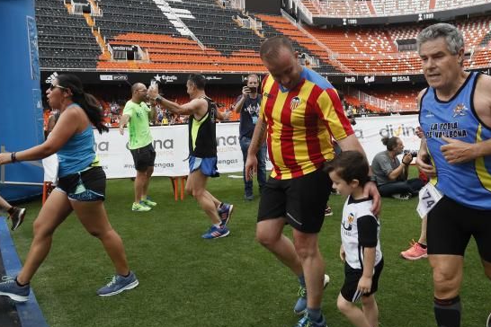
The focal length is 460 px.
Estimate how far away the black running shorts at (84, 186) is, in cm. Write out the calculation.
Edges: (56, 184), (106, 184)
True size ≈ 35.9 cm
Size in the image = 106 − 56 = 50 px
Distance = focal length × true size ÷ size in the image = 460 × 35.9 ÷ 50 = 330.3 cm
